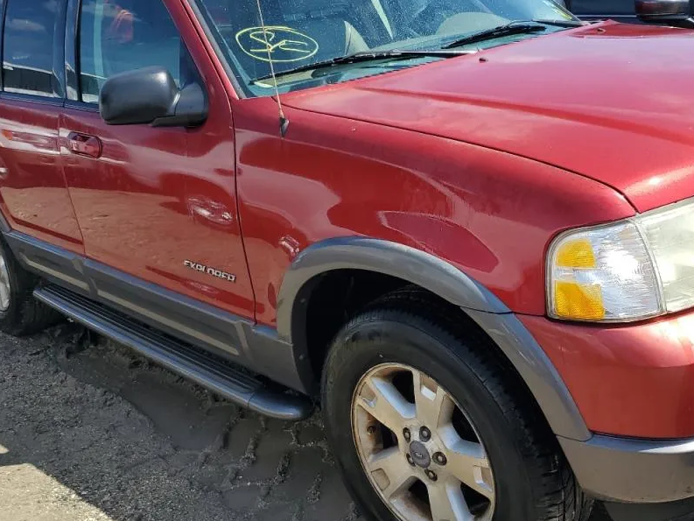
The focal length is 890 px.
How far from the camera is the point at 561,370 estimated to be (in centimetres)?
199

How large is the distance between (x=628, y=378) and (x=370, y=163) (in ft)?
2.86

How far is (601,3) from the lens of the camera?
211 inches

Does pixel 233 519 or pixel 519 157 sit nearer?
pixel 519 157

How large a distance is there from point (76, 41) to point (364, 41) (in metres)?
1.30

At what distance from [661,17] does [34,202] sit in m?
2.93

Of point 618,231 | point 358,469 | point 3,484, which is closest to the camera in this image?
point 618,231

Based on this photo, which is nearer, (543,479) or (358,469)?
(543,479)

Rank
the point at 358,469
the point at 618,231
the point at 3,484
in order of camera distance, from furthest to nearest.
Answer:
the point at 3,484 > the point at 358,469 > the point at 618,231

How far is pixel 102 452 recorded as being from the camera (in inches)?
145

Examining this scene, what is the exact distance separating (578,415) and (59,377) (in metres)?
3.15

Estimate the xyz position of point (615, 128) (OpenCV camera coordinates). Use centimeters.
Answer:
(66, -32, 211)

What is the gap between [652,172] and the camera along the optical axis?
1939 millimetres

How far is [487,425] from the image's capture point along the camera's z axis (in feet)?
7.11

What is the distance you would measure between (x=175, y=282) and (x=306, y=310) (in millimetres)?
697

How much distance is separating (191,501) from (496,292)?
1.67 metres

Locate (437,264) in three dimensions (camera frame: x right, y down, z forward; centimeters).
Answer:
(22, 1, 216)

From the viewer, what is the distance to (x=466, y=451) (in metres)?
2.31

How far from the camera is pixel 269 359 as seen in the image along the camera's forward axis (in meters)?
2.93

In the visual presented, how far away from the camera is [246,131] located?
271cm

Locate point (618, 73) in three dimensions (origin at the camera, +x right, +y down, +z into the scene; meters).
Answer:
(0.79, -0.55, 2.53)

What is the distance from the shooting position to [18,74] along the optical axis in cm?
407

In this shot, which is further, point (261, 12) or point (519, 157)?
point (261, 12)
